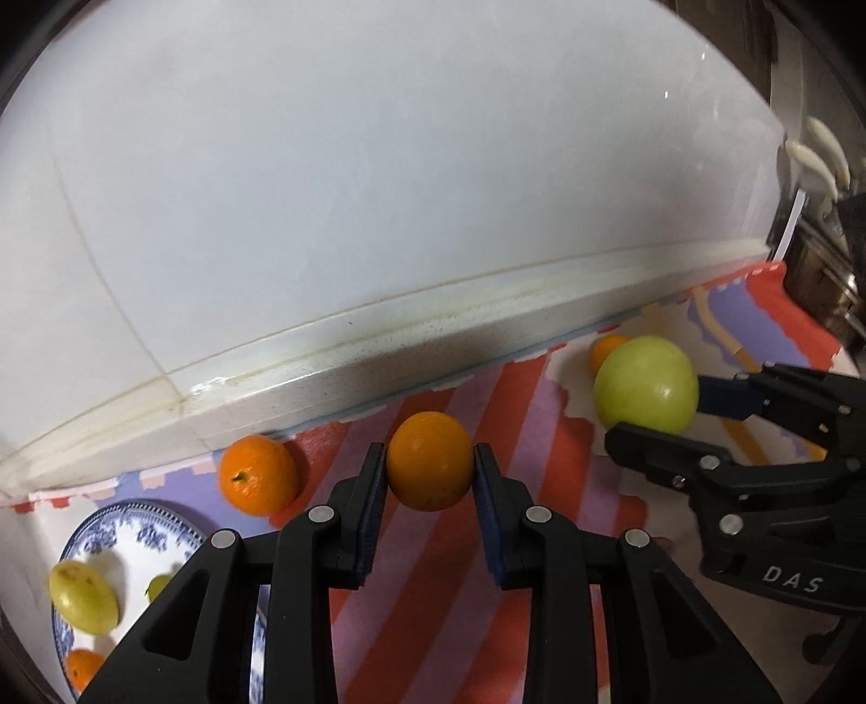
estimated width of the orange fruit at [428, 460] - 3 centimetres
